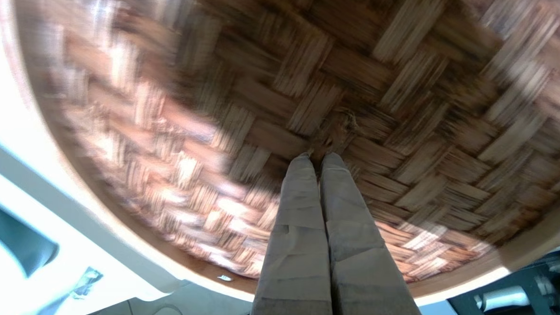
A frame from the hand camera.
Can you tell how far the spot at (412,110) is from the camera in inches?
Roughly 4.7 inches.
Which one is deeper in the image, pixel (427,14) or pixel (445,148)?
Pixel (445,148).
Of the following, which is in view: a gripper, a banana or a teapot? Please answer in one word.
Gripper
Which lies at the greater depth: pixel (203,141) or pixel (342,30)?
Pixel (203,141).
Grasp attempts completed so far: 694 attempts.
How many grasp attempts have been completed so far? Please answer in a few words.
694 attempts
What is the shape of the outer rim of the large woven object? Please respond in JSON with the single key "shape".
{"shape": "round"}
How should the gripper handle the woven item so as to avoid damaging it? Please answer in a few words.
Grip it gently by the rim.
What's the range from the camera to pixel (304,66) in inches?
Roughly 4.5 inches.
